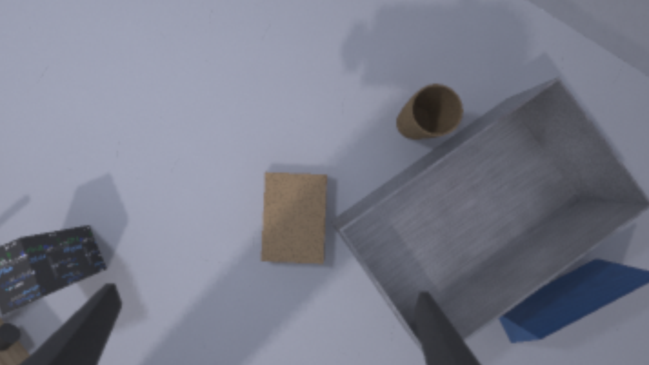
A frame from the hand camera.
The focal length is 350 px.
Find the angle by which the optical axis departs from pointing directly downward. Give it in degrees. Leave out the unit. 5
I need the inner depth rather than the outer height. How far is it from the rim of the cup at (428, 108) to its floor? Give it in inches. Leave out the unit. 2.5
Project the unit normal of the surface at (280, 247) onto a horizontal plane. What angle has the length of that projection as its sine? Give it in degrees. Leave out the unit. 0
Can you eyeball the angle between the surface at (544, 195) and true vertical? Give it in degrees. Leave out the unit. 90
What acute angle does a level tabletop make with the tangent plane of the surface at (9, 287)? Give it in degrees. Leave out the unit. 0
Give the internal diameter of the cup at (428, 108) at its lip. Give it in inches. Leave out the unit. 1.9
